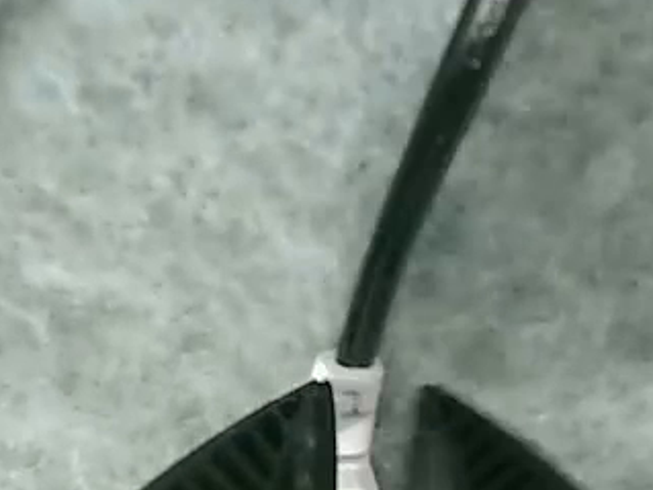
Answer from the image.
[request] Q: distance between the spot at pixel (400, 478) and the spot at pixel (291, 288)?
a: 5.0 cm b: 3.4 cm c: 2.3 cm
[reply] b: 3.4 cm
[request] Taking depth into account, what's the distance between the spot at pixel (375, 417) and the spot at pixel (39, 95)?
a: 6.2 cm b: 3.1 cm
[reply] a: 6.2 cm
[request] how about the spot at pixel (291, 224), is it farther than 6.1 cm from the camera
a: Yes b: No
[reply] a: Yes
